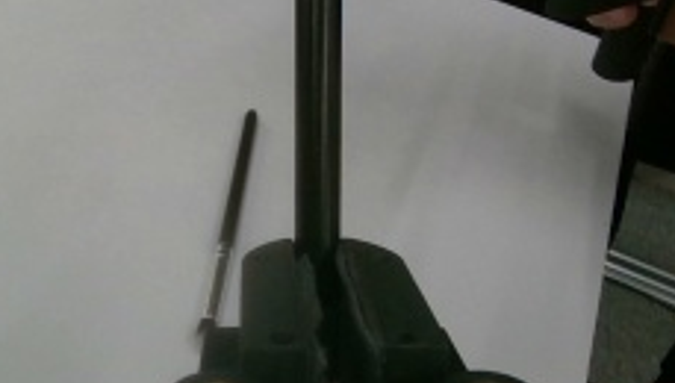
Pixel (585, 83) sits 46.9 centimetres from the camera.
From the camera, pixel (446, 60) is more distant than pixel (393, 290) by 35.9 centimetres.
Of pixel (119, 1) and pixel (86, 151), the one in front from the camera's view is pixel (86, 151).
